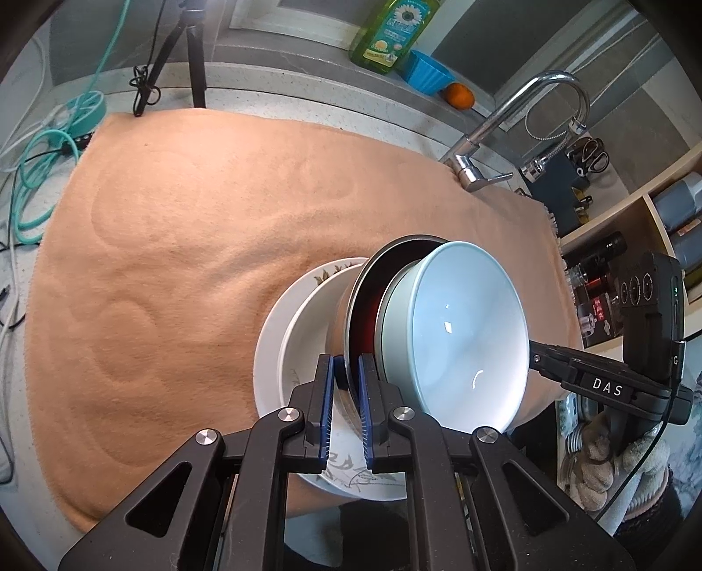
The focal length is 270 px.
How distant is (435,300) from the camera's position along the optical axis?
136 millimetres

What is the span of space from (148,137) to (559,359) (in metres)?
0.423

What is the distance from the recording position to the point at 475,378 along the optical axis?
0.140m

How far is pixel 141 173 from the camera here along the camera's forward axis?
0.191 m

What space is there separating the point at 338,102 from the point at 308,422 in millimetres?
502

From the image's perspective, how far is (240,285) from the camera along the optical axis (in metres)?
0.202

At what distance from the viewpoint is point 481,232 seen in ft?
1.245

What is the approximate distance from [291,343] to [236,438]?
9.1 centimetres

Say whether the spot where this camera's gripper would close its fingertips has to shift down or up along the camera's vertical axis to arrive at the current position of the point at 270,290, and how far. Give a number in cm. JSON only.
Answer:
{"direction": "up", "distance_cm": 3.5}

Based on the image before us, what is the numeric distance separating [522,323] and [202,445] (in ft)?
0.587

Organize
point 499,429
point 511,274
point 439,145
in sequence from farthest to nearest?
point 439,145, point 511,274, point 499,429

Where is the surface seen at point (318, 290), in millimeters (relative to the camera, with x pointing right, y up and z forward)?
(-18, 1, 174)

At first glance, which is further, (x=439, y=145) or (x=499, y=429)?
(x=439, y=145)

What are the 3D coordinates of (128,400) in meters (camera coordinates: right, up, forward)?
(-0.158, -0.079, 0.135)

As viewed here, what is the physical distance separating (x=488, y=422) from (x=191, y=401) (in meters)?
0.193

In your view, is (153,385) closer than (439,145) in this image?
Yes

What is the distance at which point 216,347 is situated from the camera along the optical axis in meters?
0.179

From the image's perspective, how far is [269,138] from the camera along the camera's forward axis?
0.271 m

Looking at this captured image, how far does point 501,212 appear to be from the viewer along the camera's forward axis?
0.437 m

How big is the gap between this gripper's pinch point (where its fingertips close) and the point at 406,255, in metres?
0.067

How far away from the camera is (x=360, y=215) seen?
280 millimetres

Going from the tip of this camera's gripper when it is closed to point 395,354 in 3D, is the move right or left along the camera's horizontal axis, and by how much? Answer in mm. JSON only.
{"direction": "right", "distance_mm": 21}

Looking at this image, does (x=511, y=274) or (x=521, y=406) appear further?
(x=511, y=274)

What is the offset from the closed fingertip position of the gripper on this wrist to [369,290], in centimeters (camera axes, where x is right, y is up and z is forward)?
(1.2, 3.5, 0.5)

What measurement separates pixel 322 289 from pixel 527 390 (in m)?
0.355

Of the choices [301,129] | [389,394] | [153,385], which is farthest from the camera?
[301,129]

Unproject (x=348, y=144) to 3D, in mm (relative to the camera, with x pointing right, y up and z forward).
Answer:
(2, 196, 322)
